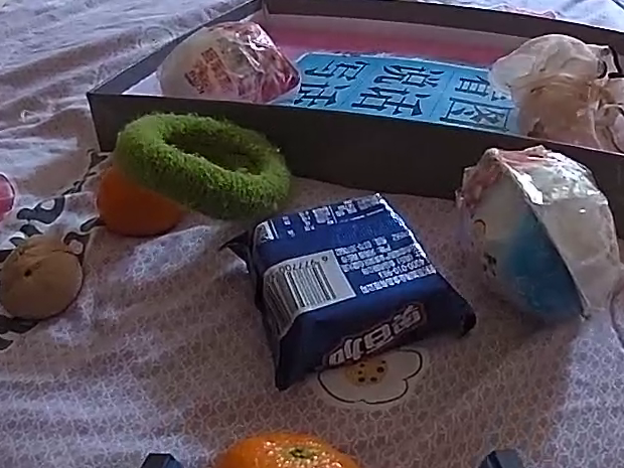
If the tied plastic bag near 563,85 were shoved to the right across the picture, would it head toward the edge or the middle? Format: JSON
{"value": "the edge"}
As a diptych made by cutting this image in two, which panel shows the plastic-wrapped bun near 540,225, left or right? Format: JSON
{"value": "right"}
Would a block dropped immediately to the image-left of the blue snack packet near 344,285 crowd the space between the blue snack packet near 344,285 and the plastic-wrapped bun? Format: JSON
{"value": "no"}
If the image centre were the origin and the x-axis pointed right, would the tied plastic bag near 563,85's x value be positive or negative? Format: JSON
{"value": "positive"}
